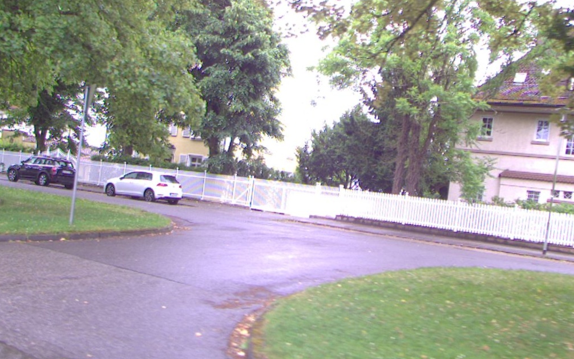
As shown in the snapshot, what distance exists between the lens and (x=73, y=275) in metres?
8.23

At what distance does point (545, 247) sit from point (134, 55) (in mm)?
15064

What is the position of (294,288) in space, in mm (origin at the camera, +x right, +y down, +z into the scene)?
(135, 1633, 8695)

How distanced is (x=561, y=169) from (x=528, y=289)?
70.8 feet

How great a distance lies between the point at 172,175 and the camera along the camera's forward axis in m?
33.2

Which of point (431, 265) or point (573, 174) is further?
point (573, 174)

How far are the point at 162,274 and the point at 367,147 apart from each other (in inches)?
961

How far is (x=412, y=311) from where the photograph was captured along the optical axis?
729 cm

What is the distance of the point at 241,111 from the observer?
30.0 meters

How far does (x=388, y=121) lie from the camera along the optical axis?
105ft

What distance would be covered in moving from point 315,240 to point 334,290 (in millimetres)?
7559

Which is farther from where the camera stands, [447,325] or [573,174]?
[573,174]

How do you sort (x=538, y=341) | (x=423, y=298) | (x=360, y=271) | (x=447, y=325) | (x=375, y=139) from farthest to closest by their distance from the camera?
(x=375, y=139) → (x=360, y=271) → (x=423, y=298) → (x=447, y=325) → (x=538, y=341)

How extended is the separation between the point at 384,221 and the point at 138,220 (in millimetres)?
13933

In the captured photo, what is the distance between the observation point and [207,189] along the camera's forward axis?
3160 centimetres

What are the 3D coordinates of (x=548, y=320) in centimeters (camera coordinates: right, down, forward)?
(354, 183, 734)

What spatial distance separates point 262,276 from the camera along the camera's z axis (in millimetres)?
9495

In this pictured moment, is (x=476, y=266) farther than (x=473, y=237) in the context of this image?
No

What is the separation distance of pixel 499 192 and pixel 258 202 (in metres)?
13.1

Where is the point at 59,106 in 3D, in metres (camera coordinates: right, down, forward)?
(-16.45, -5.05, 42.23)

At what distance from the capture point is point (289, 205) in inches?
1142

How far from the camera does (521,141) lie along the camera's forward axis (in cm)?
2971

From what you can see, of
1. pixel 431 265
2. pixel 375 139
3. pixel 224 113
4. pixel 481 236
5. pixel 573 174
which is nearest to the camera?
pixel 431 265
